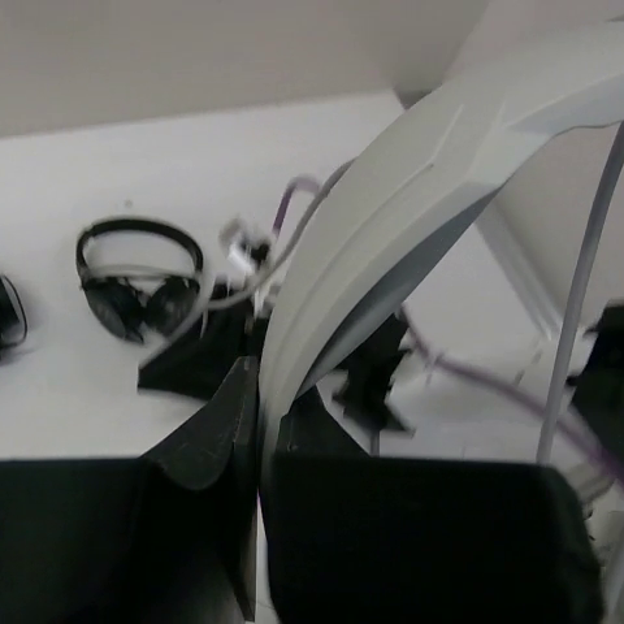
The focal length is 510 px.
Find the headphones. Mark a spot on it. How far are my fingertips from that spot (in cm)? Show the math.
Where the fingertips would meet: pixel (275, 374), depth ≈ 14.9 cm
Headphones: pixel (121, 306), depth ≈ 57.6 cm
Ahead = object depth - fingertip depth = 57.6 - 14.9 = 42.7 cm
Right of the fingertips ≈ -19.1 cm
Down from the fingertips ≈ -2.9 cm
Total distance = √(ahead² + right² + down²) = √(42.7² + (-19.1)² + (-2.9)²) = 46.9 cm
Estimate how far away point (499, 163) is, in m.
0.083
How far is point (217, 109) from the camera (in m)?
0.808
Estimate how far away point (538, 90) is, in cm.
8.2
